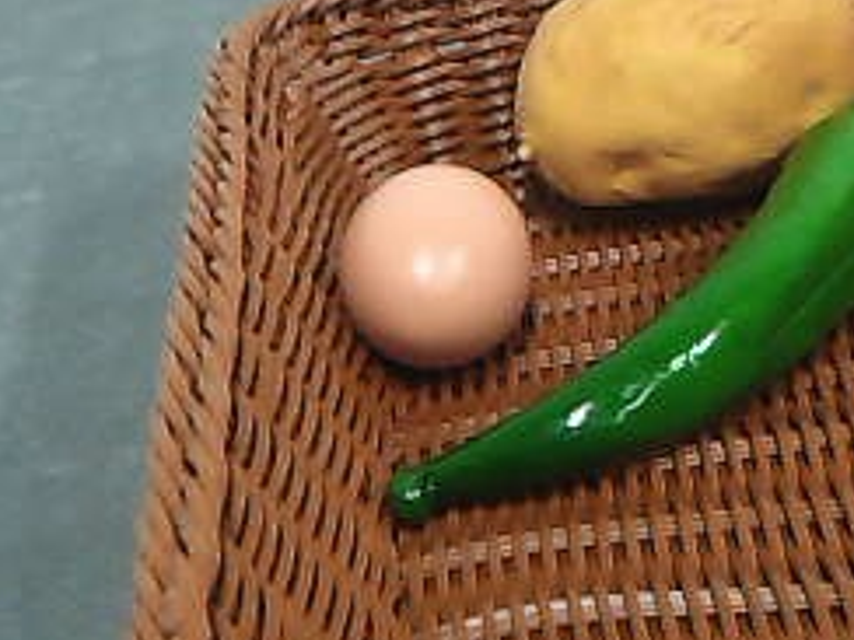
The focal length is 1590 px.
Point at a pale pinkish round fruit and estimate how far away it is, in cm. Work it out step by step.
Position in the image: (439, 264)
Edges: (337, 267), (530, 267)
Size in the image = 530 - 337 = 193 px
Actual size ≈ 4.2 cm
Distance from the camera = focal length · actual size / size in the image = 1590 · 4.2 / 193 = 34.6 cm
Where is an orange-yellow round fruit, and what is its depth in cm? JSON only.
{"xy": [694, 68], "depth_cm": 37.0}
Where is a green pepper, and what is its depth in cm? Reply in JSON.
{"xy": [694, 326], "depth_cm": 32.0}
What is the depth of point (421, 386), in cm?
35.8
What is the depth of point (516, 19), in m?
0.44
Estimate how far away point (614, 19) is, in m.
0.38
